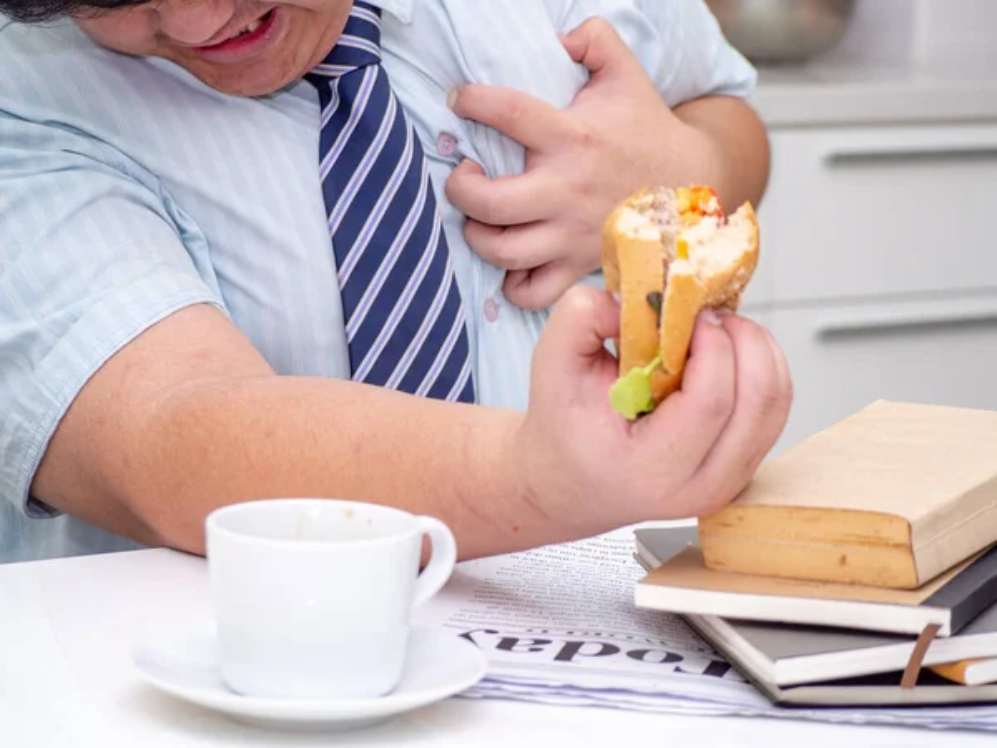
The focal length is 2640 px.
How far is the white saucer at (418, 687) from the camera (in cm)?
112.7
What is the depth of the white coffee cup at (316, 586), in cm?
110.4
